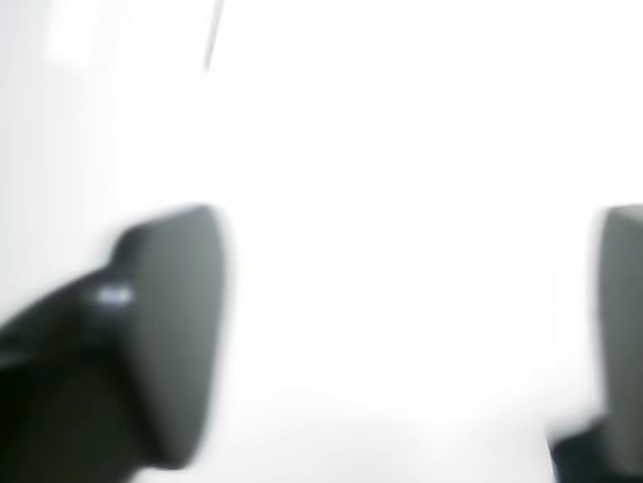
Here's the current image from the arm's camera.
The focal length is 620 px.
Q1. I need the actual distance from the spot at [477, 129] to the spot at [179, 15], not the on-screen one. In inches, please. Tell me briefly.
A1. Just about 12.1 inches.

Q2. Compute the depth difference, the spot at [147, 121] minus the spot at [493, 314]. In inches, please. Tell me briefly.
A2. Around 10.0 inches deeper.

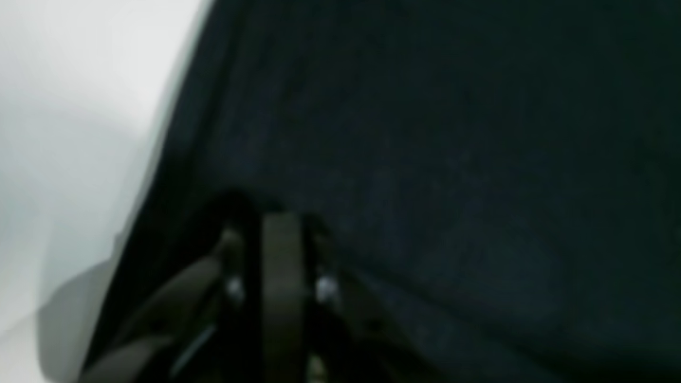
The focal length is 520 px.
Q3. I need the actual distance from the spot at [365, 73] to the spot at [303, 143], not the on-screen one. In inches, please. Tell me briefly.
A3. Just about 1.3 inches.

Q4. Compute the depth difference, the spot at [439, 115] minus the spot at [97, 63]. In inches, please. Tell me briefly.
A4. Around 1.0 inches deeper.

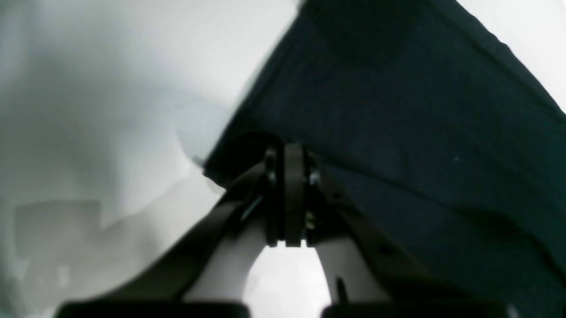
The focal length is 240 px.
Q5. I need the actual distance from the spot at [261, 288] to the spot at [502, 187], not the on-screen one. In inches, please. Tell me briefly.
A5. Just about 10.7 inches.

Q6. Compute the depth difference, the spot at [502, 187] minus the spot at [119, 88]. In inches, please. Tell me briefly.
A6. Around 3.3 inches deeper.

